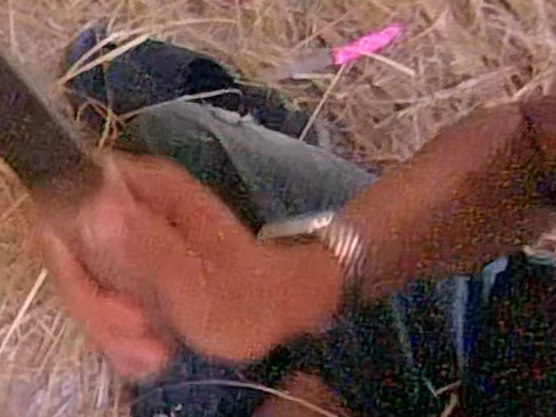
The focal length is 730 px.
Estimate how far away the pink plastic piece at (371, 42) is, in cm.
82.1
